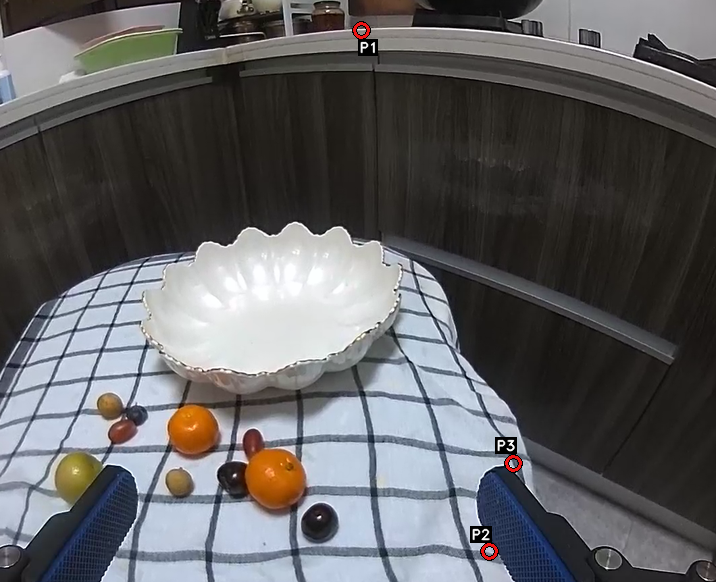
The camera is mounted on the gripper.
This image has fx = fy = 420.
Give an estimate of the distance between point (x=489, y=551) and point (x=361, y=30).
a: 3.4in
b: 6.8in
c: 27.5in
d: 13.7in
c: 27.5in
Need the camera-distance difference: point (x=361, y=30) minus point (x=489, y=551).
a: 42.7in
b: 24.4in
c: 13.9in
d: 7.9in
c: 13.9in
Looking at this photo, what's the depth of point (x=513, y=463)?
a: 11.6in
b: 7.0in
a: 11.6in
